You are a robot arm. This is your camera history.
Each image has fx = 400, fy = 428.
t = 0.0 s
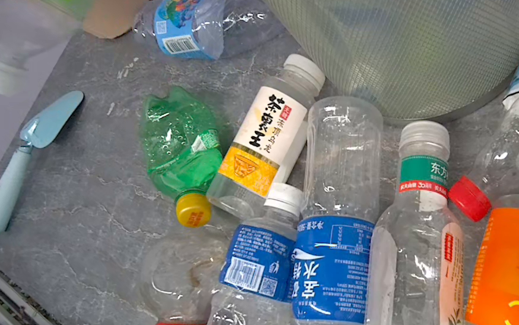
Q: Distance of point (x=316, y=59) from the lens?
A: 328 mm
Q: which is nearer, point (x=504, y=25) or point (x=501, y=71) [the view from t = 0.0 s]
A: Point (x=504, y=25)
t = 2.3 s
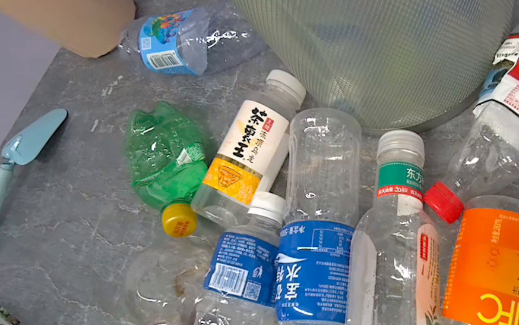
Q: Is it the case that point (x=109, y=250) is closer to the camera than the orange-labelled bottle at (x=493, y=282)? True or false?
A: False
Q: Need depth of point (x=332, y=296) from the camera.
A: 284 mm
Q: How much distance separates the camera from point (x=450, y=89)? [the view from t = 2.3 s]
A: 311 mm
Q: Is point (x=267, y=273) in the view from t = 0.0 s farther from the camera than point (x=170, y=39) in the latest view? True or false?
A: False
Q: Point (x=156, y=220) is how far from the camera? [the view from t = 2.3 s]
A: 492 mm
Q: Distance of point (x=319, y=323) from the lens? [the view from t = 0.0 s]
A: 274 mm
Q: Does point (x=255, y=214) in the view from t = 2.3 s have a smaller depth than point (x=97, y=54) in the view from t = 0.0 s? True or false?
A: True
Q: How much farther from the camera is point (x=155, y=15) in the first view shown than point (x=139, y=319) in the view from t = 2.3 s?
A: 144 mm
